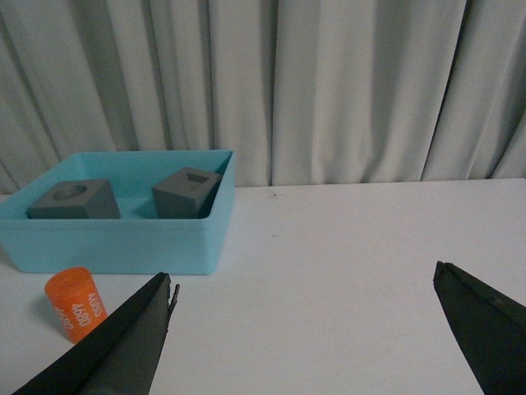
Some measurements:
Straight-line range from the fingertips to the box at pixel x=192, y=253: 0.369 m.
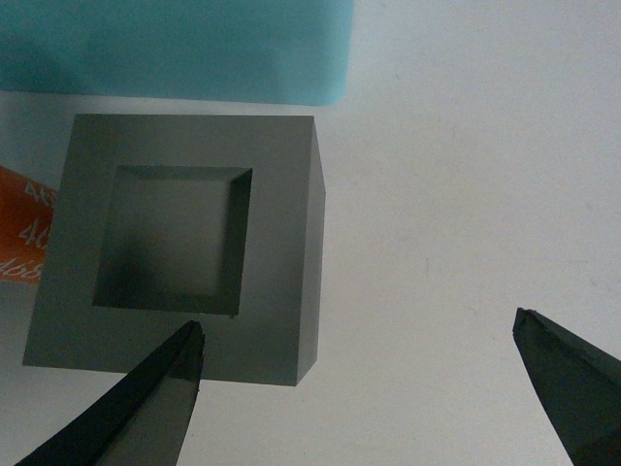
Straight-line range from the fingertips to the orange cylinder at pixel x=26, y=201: 0.136 m.
